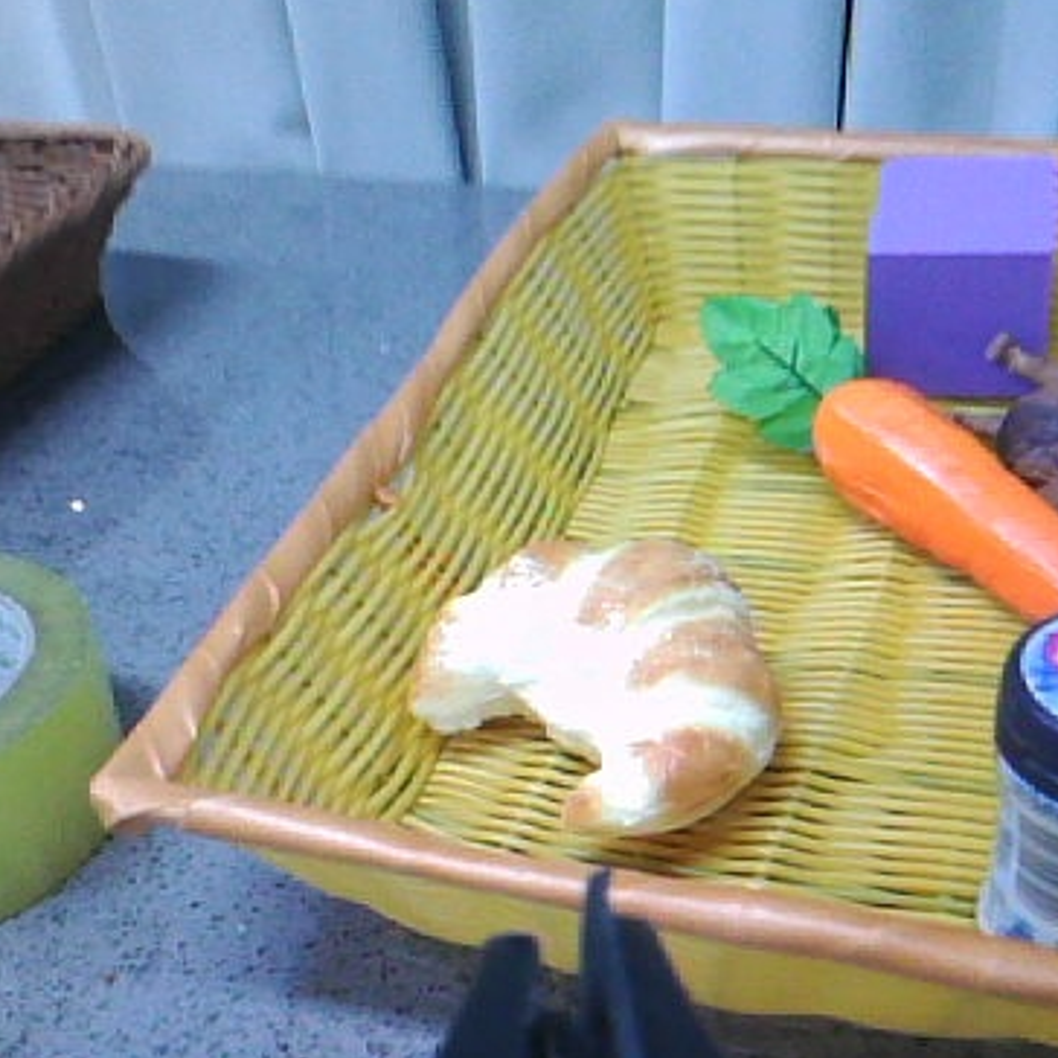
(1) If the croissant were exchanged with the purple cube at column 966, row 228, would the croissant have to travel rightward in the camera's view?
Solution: yes
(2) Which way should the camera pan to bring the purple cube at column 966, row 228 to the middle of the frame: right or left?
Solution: right
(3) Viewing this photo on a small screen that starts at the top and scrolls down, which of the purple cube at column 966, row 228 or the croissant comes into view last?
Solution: the croissant
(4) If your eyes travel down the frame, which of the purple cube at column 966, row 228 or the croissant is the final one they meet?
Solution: the croissant
